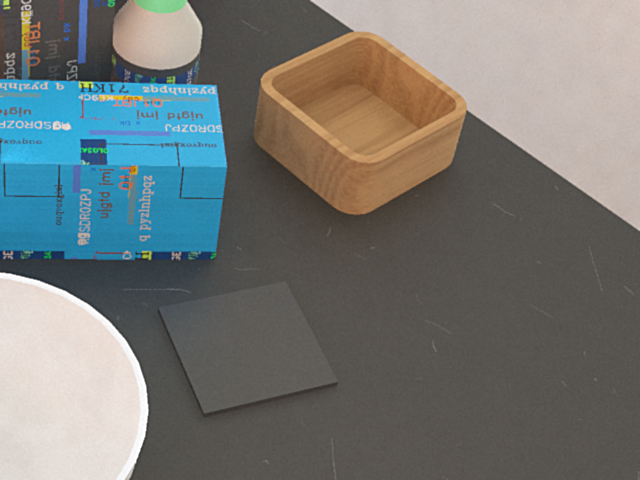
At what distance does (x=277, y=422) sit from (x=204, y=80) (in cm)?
27.2

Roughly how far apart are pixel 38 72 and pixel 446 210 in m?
0.251

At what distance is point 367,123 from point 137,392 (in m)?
0.303

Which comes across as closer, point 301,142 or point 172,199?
point 172,199

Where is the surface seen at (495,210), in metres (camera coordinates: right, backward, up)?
(0.106, -0.840, 0.018)

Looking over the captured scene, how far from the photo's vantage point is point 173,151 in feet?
2.393

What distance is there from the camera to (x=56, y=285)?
0.747 meters

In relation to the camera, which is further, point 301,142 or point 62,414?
point 301,142

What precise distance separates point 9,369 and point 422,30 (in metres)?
0.667

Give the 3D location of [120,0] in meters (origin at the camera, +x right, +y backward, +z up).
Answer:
(-0.133, -0.935, 0.160)

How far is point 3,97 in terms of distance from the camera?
740 millimetres

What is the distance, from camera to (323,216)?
81.5 cm

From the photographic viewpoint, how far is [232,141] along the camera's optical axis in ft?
2.790

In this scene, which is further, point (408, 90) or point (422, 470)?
point (408, 90)

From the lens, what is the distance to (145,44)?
777mm

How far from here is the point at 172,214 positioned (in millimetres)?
747

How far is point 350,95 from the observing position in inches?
35.18

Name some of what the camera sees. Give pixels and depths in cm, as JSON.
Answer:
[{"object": "tile", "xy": [246, 348], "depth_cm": 73.0}]
